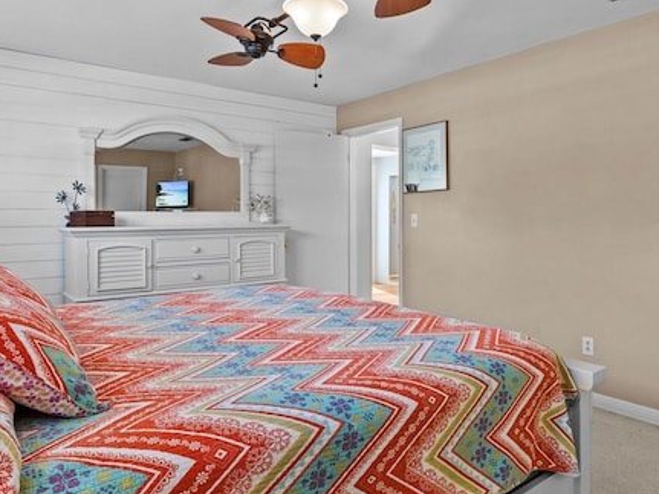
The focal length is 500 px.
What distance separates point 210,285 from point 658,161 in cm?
338

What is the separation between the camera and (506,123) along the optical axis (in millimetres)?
3737

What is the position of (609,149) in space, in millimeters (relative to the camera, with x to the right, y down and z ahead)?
(1785, -626, 3104)

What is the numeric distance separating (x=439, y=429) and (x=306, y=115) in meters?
4.37

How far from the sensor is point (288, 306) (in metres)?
2.40

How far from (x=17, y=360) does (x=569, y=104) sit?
3404mm

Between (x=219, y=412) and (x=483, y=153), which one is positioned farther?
(x=483, y=153)

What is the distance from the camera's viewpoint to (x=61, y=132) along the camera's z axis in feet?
12.9

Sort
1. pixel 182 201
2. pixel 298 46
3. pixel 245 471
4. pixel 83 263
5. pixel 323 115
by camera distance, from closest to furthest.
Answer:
pixel 245 471 → pixel 298 46 → pixel 83 263 → pixel 182 201 → pixel 323 115

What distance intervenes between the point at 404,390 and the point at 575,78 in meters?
2.86

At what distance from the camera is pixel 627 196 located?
3.03 m

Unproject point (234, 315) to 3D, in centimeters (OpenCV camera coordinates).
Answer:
(-41, 29, 221)

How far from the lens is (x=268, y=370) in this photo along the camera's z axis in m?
1.45

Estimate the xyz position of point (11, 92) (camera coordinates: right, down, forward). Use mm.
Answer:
(-2325, -1138, 3702)

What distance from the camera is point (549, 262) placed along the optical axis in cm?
348

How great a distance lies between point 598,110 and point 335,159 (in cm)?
278

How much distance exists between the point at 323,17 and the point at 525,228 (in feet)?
7.42

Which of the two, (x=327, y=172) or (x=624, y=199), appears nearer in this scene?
(x=624, y=199)

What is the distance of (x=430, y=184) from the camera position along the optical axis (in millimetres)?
4402

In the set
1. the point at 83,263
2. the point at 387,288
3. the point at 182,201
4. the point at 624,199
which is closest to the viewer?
the point at 624,199

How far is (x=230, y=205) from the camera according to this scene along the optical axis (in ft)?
15.9

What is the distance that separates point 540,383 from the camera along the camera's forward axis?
1598mm
